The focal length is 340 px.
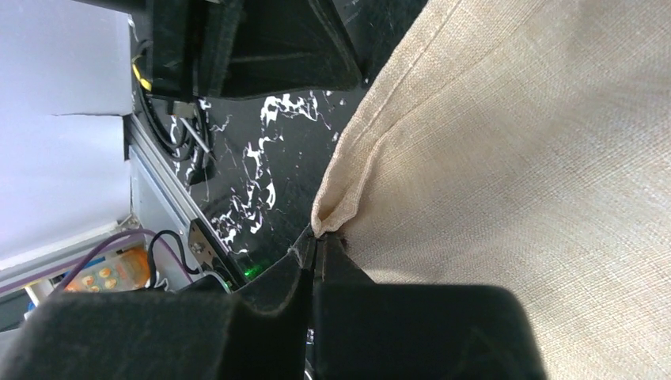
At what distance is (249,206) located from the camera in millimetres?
330

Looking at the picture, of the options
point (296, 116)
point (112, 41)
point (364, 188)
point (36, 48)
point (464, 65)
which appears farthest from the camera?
point (112, 41)

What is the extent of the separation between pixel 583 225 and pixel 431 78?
0.087 meters

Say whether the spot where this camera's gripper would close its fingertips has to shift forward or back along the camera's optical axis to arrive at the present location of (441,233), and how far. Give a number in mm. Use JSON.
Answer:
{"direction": "forward", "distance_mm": 31}

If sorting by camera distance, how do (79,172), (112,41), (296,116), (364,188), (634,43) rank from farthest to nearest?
(79,172), (112,41), (296,116), (364,188), (634,43)

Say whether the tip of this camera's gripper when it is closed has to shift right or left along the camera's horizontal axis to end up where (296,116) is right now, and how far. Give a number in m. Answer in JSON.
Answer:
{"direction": "left", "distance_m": 0.020}

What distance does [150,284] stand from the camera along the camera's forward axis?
635 mm

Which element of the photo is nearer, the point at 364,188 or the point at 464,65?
the point at 464,65

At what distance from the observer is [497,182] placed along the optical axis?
15.3 cm

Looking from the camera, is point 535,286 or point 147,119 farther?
point 147,119

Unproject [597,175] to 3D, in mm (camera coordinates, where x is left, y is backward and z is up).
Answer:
(-98, -127, 7)

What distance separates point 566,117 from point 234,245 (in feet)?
1.101

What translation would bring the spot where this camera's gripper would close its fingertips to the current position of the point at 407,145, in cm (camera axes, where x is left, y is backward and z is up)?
(-4.4, -2.2, 4.2)

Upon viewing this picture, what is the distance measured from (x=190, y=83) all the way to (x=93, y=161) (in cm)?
47.9

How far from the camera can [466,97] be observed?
149 millimetres

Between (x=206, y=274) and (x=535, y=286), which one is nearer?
(x=535, y=286)

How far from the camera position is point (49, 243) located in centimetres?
56.7

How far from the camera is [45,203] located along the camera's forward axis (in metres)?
0.500

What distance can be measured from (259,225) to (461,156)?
8.63 inches

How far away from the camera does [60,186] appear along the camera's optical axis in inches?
19.54

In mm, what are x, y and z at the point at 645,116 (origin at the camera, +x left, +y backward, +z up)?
(-103, -112, 25)

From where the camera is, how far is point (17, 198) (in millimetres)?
463

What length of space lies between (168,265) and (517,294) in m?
0.554

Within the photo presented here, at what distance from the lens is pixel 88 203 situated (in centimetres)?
55.8

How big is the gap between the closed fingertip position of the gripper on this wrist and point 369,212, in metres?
0.052

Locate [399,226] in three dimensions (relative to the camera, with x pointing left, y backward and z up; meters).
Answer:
(-0.035, -0.190, -0.018)

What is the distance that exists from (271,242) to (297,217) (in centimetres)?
5.8
